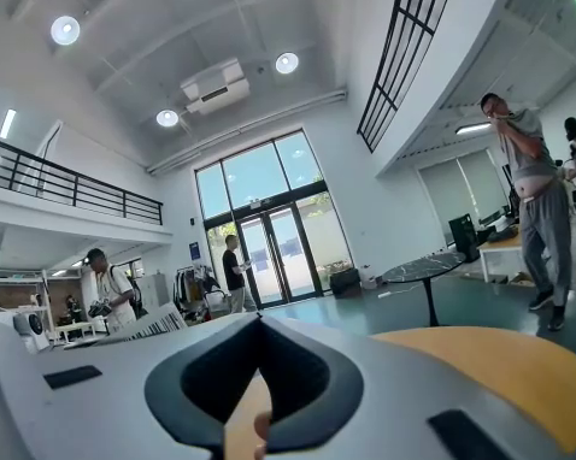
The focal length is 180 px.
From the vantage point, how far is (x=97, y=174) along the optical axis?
2518mm

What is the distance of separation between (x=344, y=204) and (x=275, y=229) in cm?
165.6

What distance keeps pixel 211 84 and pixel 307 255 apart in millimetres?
4118

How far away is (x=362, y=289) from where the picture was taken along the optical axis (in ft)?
11.592

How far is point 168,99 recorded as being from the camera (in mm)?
3209

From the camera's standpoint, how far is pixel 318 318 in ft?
9.121

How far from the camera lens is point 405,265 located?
167.6cm

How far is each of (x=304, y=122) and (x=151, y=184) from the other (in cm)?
452.8

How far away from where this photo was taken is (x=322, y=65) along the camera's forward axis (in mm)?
3605

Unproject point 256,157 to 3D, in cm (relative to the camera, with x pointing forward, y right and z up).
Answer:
(455.1, -81.3, 192.8)

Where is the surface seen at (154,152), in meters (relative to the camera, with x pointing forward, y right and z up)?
(4.289, -3.873, 2.332)

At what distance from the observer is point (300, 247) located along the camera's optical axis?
13.649 ft

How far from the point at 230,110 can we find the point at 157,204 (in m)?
3.315

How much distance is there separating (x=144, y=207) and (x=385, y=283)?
5.856m

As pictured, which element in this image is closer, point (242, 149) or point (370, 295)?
point (370, 295)

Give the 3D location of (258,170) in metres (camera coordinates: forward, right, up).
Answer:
(4.489, -0.737, 1.532)

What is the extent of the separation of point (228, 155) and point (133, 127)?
2.759m

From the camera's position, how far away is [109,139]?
279.5 cm

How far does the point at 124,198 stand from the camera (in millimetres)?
3166

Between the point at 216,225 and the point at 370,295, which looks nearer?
the point at 370,295

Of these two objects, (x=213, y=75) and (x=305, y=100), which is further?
(x=305, y=100)
